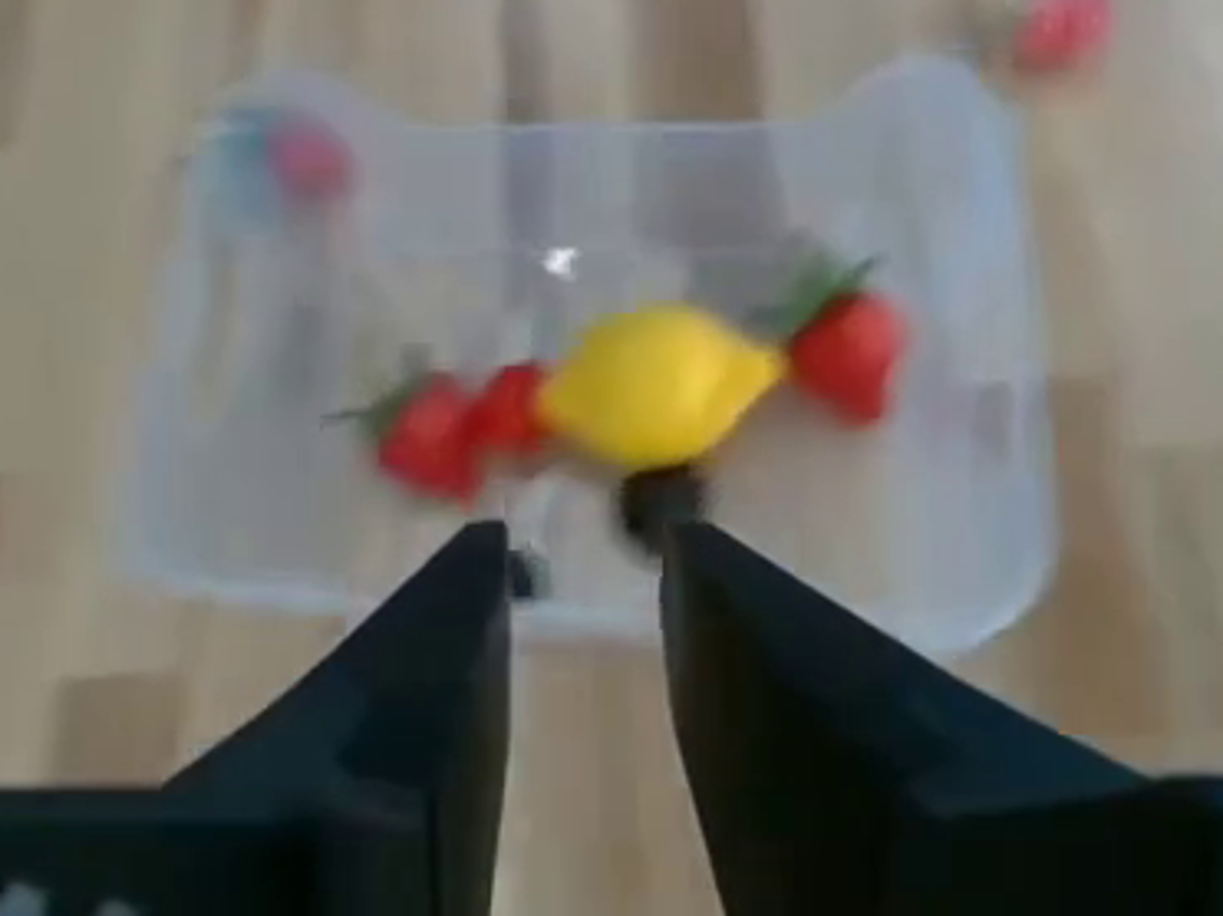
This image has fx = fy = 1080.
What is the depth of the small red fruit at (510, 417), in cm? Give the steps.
Physical size ≈ 2.5 cm
Endpoints: (510, 367), (510, 456)
Size in the image = 456 − 367 = 89 px
Depth = focal length × physical size ÷ size in the image = 1080 × 2.5 ÷ 89 = 30.3 cm
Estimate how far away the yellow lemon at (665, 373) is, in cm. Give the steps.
Physical size ≈ 4.9 cm
Endpoints: (588, 451), (718, 321)
Size in the image = √((718 − 588)² + (451 − 321)²) = 184 px
Depth = focal length × physical size ÷ size in the image = 1080 × 4.9 ÷ 184 = 28.8 cm
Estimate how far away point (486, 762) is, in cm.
8.1
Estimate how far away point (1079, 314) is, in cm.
31.0
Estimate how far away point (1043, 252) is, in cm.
31.9
